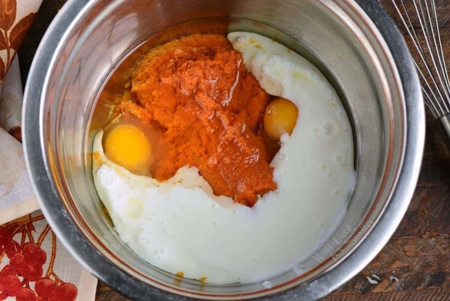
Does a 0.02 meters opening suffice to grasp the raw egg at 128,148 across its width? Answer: Nope.
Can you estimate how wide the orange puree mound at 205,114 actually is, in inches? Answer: My estimate is 4.0 inches.
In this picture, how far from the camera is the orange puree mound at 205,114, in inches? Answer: It's about 20.3 inches away.
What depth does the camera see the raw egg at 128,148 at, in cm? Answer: Roughly 51.5 centimeters.
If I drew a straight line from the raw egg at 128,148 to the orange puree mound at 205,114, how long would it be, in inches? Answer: Roughly 2.4 inches in a straight line.
